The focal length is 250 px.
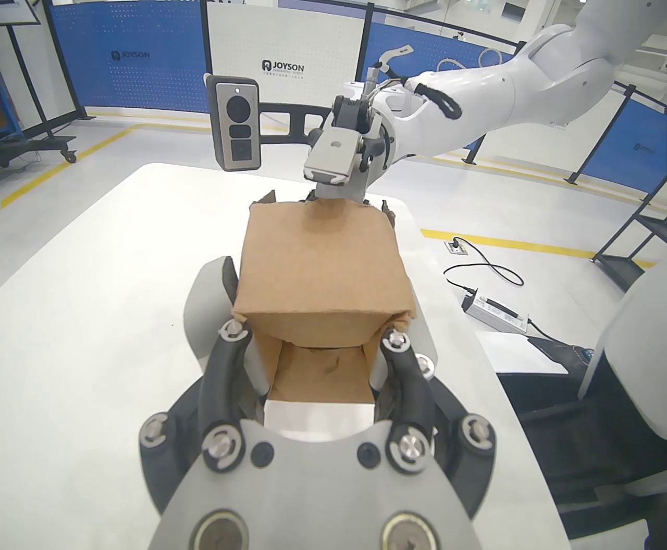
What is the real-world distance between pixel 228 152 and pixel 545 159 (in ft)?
14.10

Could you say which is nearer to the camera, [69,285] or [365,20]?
[69,285]

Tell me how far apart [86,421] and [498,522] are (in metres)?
0.35

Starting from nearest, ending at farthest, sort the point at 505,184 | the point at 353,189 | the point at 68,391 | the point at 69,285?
the point at 353,189, the point at 68,391, the point at 69,285, the point at 505,184

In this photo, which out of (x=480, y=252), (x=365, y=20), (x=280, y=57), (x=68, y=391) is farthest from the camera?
(x=280, y=57)

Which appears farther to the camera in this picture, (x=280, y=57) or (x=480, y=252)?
(x=280, y=57)

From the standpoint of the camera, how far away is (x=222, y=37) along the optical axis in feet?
6.92

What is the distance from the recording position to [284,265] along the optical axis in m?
0.11

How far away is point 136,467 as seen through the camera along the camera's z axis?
176 mm

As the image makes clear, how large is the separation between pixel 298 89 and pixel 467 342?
289.9 centimetres

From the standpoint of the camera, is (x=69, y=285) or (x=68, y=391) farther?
(x=69, y=285)

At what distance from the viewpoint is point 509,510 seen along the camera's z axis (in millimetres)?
189

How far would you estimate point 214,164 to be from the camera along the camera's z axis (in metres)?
2.02

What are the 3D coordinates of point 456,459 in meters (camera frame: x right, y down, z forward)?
(0.037, 0.049, 0.064)

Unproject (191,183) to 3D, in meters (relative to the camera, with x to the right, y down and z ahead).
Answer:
(-0.258, -0.195, 0.498)

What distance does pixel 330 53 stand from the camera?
219.2 cm

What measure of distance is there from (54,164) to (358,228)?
8.903ft

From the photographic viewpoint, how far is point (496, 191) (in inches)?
92.27

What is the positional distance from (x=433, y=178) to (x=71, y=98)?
3877 millimetres

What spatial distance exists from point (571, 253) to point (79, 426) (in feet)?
8.43

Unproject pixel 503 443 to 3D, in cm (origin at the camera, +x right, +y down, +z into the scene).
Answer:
(18.2, 16.1, 23.1)

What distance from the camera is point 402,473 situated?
0.06m

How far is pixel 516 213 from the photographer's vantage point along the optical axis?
2.05 m
